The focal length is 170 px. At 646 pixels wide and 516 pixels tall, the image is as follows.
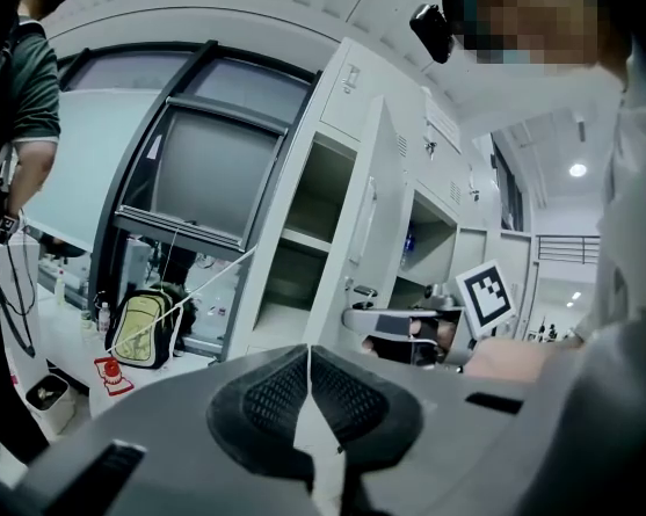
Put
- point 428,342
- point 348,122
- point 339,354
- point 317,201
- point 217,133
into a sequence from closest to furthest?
point 339,354 → point 428,342 → point 348,122 → point 317,201 → point 217,133

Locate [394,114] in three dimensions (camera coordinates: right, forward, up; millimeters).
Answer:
(214, 407, 412)

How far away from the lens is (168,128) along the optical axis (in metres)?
0.768

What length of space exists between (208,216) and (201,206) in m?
0.078

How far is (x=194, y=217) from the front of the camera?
37.13 inches

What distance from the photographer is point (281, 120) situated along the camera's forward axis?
37.39 inches

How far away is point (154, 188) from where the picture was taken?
83.1cm

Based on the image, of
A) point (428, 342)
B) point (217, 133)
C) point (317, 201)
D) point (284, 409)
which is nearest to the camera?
point (284, 409)

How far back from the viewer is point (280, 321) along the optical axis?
0.401m

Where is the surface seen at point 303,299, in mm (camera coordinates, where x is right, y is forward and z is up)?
(-84, 742, -181)

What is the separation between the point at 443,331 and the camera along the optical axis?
0.161 metres

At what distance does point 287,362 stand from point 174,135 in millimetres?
1494

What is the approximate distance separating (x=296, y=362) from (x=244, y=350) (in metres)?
0.266

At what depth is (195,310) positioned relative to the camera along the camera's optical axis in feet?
3.236

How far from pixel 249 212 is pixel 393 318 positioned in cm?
107.3

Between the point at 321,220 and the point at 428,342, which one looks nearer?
the point at 428,342

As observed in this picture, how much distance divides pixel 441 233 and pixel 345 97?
55.1 cm

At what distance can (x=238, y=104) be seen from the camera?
2.754 ft

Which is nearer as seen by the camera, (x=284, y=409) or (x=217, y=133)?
(x=284, y=409)

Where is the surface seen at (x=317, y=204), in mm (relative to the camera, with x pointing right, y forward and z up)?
(-24, 771, 241)

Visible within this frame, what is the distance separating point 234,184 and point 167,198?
48.2 centimetres

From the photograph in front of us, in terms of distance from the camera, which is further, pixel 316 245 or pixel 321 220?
pixel 321 220

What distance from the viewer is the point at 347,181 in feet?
1.686
